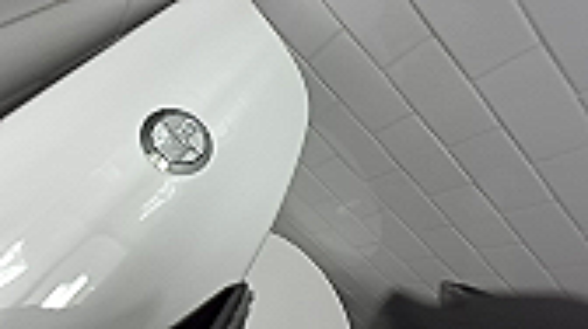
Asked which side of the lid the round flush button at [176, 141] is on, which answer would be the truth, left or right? Left.
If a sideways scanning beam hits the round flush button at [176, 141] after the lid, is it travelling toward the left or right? Left.
